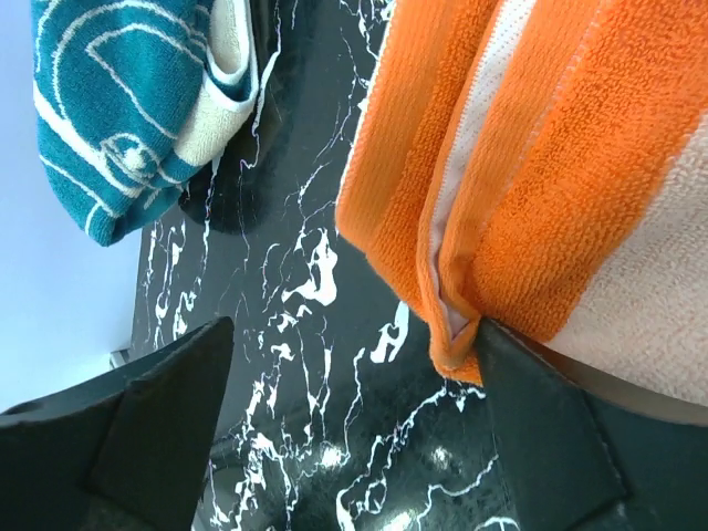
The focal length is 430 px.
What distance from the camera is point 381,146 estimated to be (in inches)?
5.12

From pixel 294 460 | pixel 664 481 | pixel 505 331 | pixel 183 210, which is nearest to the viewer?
pixel 664 481

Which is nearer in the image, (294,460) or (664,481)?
(664,481)

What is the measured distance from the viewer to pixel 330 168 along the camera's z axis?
0.212m

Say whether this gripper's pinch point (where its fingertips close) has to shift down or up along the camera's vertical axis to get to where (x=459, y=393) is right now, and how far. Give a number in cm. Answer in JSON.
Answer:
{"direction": "down", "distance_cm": 3.0}

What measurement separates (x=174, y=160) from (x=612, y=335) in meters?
0.251

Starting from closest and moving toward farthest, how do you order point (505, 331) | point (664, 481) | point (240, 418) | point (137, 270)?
1. point (664, 481)
2. point (505, 331)
3. point (240, 418)
4. point (137, 270)

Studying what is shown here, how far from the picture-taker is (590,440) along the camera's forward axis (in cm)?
7.7

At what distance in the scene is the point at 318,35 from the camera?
0.207 metres

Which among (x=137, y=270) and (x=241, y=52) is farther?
(x=137, y=270)

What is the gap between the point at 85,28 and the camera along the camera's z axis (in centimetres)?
23.2

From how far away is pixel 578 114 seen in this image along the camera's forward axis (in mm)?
109

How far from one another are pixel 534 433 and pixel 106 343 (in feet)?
1.815

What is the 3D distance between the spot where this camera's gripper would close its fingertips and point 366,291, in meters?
0.056

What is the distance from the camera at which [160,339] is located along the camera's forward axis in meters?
0.409

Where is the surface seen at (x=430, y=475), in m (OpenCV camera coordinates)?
(0.032, 0.090, 0.190)

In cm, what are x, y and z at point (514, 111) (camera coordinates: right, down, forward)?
(4.2, -4.2, 11.4)

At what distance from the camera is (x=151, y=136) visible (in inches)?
9.92

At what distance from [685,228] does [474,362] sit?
0.232 ft

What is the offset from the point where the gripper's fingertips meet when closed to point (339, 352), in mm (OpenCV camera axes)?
(-8, 23, 75)

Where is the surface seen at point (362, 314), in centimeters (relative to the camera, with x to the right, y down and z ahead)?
(0.2, 2.1, 20.9)

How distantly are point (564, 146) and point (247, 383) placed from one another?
25.3 cm

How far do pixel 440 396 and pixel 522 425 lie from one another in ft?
0.242

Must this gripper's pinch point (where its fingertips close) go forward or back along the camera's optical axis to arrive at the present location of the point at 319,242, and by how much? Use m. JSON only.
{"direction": "forward", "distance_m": 0.076}

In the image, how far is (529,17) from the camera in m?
0.108

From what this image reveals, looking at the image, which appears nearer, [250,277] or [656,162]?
[656,162]

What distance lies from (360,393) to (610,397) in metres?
0.150
